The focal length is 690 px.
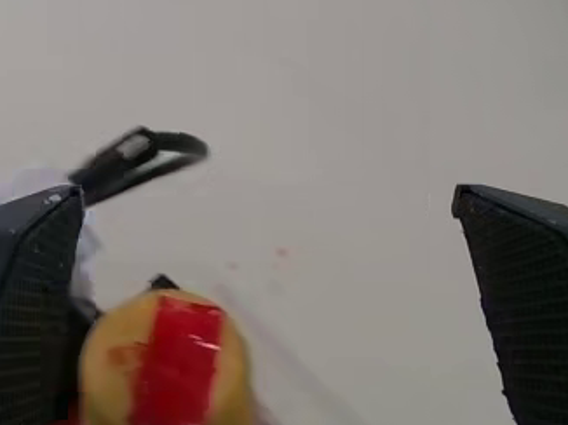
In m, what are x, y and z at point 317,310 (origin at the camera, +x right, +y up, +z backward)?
(0.016, -0.048, -0.356)

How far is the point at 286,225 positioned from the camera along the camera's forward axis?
388 millimetres

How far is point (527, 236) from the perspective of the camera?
8.9 centimetres

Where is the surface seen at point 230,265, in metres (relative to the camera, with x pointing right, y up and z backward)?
(-0.028, -0.027, -0.368)

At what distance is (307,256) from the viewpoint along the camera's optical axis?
37.7 cm

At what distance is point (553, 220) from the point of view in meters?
0.09

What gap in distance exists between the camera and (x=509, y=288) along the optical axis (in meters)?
0.10

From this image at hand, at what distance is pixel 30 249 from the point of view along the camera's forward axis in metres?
0.08

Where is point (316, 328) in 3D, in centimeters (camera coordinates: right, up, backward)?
(1.5, -5.6, -35.0)

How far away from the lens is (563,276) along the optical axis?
82 mm

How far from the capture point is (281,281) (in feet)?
1.20

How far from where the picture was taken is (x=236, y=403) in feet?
0.39
